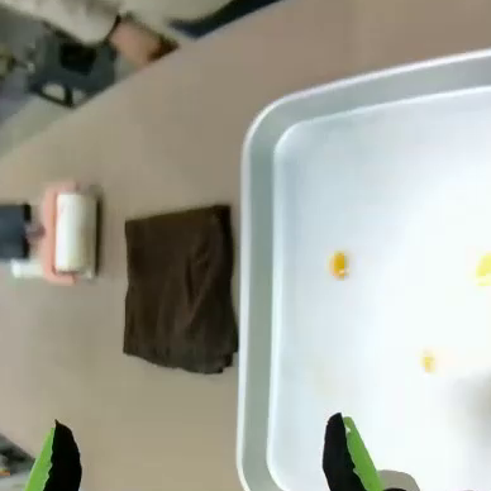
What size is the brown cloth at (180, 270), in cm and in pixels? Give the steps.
Real size ≈ 16.0 cm
Edge pixels: (180, 213), (180, 367)
Size in pixels = 367 − 213 = 154 px
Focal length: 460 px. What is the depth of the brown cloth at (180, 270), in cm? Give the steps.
Depth = focal length × real size / size in pixels = 460 × 16.0 / 154 = 47.8 cm
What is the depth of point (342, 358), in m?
0.346
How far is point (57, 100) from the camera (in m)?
2.297
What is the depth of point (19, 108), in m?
3.068
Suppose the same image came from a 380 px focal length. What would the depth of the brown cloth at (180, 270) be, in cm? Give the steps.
Depth = focal length × real size / size in pixels = 380 × 16.0 / 154 = 39.5 cm
